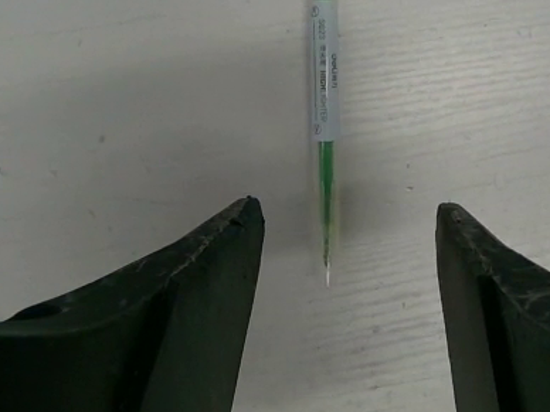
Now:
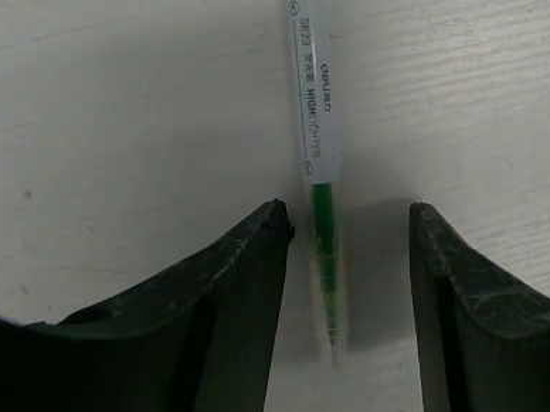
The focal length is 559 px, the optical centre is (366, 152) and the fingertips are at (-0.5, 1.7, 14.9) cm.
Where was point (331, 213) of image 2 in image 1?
[332, 165]
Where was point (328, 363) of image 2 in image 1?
[322, 282]
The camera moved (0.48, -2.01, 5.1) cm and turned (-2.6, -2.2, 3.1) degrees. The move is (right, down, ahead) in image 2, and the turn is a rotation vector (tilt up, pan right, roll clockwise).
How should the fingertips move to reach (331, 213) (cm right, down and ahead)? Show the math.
Same point in image 1: (332, 165)
Lens distortion: small
With the camera's turn undone = (332, 165) rotated by (2.6, 2.2, -3.1) degrees = (354, 141)
Disparity in y = 141 - 213 = -72 px
Pixels from centre = 141 - 152 = -11 px
Depth = (focal length × move down - pixels from centre × move ahead) / disparity = (559 × (-2.01) - (-11) × 5.1) / (-72) = (-1123.59 - (-56.1)) / (-72) = -1067.49 / (-72) = 14.8 cm
Right of the camera = (x - centre x) × depth / focal length = (331 - 366) × 14.8 / 559 = -0.9 cm
Down from the camera = (y - centre y) × depth / focal length = (213 - 152) × 14.8 / 559 = 1.6 cm
Offset = (right, down, depth) - fingertips = (-0.9, 1.6, 14.8) - (-0.5, 1.7, 14.9) = (-0.4, -0.1, -0.1) cm
Between the fingers? yes
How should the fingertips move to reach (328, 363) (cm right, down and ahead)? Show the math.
Same point in image 1: (322, 282)
Lens distortion: small
With the camera's turn undone = (322, 282) rotated by (2.6, 2.2, -3.1) degrees = (350, 257)
Disparity in y = 257 - 363 = -106 px
Pixels from centre = 257 - 152 = 105 px
Depth = (focal length × move down - pixels from centre × move ahead) / disparity = (559 × (-2.01) - 105 × 5.1) / (-106) = (-1123.59 - 535.5) / (-106) = -1659.09 / (-106) = 15.7 cm
Right of the camera = (x - centre x) × depth / focal length = (328 - 366) × 15.7 / 559 = -1.1 cm
Down from the camera = (y - centre y) × depth / focal length = (363 - 152) × 15.7 / 559 = 5.9 cm
Offset = (right, down, depth) - fingertips = (-1.1, 5.9, 15.7) - (-0.5, 1.7, 14.9) = (-0.6, 4.2, 0.8) cm
Between the fingers? no
